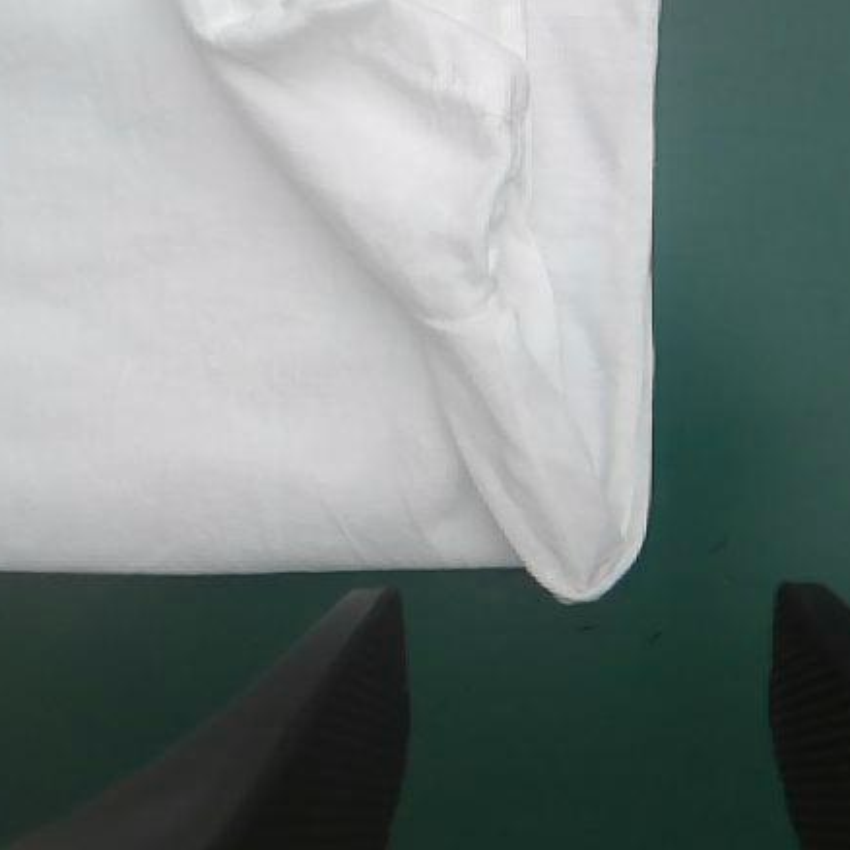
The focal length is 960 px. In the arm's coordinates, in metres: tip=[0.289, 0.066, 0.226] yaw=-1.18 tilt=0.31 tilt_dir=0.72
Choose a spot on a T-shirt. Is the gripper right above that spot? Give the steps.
T-shirt: at (569, 538)
Going straight down, the gripper lands at: (621, 486)
Gap right in the picture ≈ -0.014 m
Gap up in the picture ≈ -0.015 m
Picture right, in the arm's axes = (cos(yaw), sin(yaw)) = (cos(-1.18), sin(-1.18)) = (0.381, -0.925)
Picture up, in the arm's axes = (-sin(yaw), cos(yaw)) = (0.925, 0.381)
Move = gap right × picture right + gap up × picture up = -0.014 × (0.381, -0.925) + (-0.015) × (0.925, 0.381) = (-0.019, 0.007) m
Target = tip + move = (0.289, 0.066) + (-0.019, 0.007) = (0.270, 0.073) m
Length of the move = √((-0.019)² + 0.007²) = 0.02025 m
Lined up (within 0.02 m)? 0.02025 ≥ 0.02, so no
